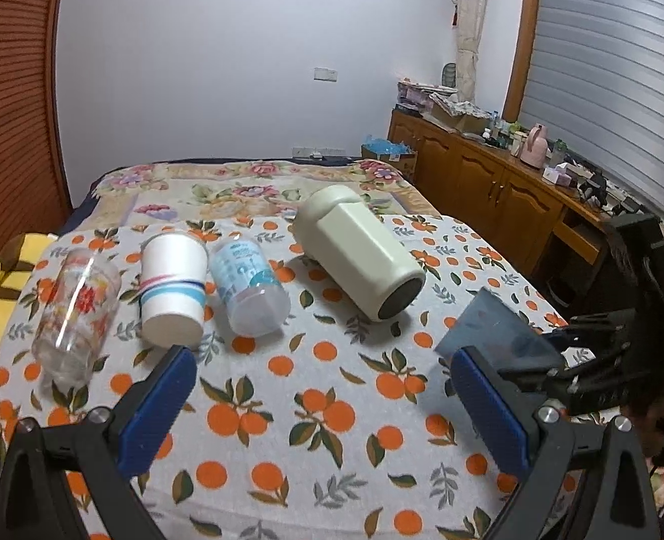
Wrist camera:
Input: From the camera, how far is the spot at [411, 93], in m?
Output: 1.96 m
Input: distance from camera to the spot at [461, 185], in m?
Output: 1.67 m
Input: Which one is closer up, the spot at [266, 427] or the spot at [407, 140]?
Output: the spot at [266, 427]
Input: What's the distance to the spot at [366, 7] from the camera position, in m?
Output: 1.59 m
